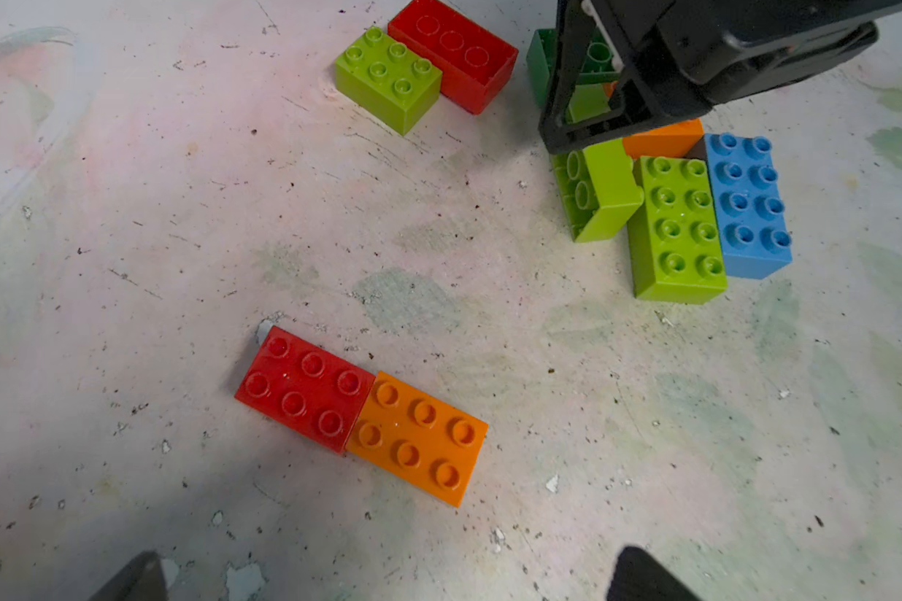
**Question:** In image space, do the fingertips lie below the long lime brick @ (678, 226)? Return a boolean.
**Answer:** true

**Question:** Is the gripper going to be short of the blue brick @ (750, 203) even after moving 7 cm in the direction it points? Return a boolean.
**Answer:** true

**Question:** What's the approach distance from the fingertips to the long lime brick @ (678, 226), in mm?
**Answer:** 140 mm

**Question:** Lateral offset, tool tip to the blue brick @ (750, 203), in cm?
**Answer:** right by 16.6 cm

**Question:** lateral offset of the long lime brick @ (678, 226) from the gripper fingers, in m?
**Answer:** right by 0.128 m

